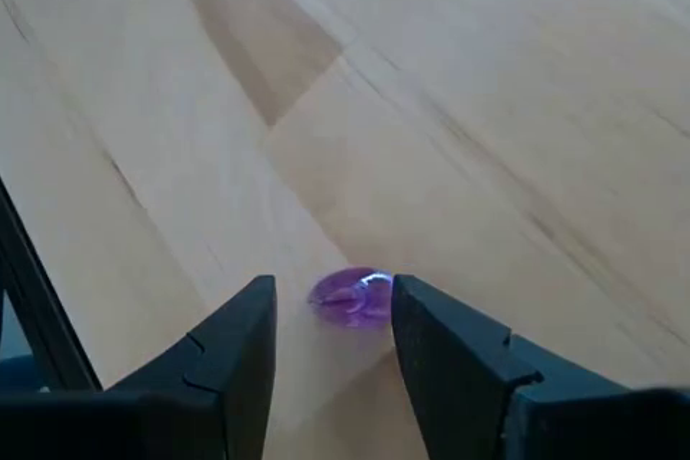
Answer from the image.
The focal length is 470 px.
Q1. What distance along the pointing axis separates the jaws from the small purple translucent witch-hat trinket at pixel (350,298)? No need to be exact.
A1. 0.01 m

